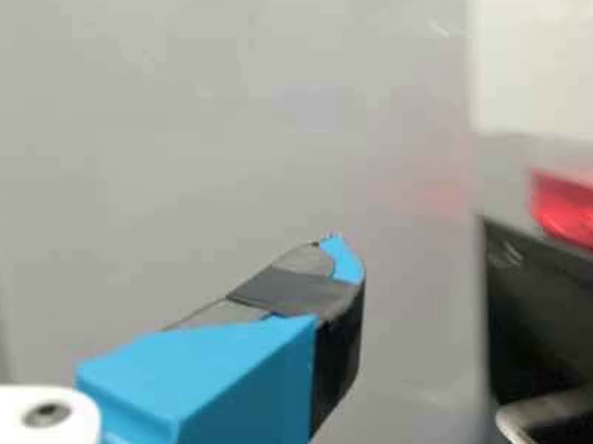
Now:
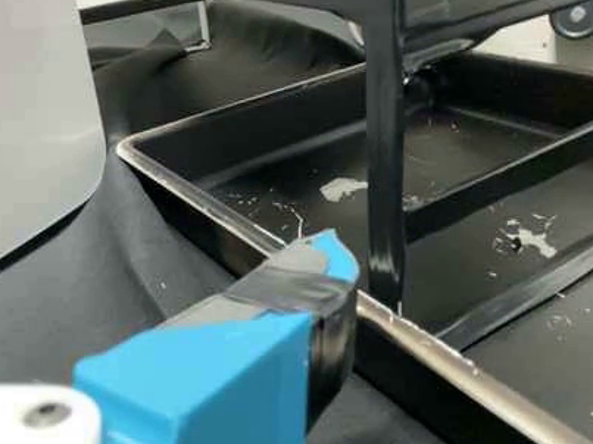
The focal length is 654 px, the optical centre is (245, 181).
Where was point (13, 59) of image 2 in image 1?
[424, 331]
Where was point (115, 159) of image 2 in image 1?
[497, 436]
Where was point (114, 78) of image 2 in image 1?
hidden
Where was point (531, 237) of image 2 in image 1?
out of view
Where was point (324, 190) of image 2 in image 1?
out of view
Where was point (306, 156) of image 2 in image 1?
out of view
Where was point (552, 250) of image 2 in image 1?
out of view
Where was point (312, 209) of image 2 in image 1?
out of view
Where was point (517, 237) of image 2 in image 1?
out of view
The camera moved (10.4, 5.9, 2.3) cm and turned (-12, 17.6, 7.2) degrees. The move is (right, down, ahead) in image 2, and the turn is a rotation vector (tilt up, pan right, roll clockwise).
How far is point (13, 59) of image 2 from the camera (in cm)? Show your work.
Same point in image 1: (424, 331)
Lens distortion: small
With the camera's turn undone = (424, 331) rotated by (12, -17.6, -7.2) degrees = (225, 178)
Shift in x = 225 - 13 = 212 px
Pixels from centre = 225 - 245 = -20 px
Depth = (focal length · move right - pixels from centre · move ahead) / shift = (654 · 10.4 - (-20) · 2.3) / 212 = (6801.6 - (-46)) / 212 = 6847.6 / 212 = 32.3 cm
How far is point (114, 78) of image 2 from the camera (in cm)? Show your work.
Same point in image 1: hidden, so can't triangulate
Depth by eye ≈ 55.7 cm
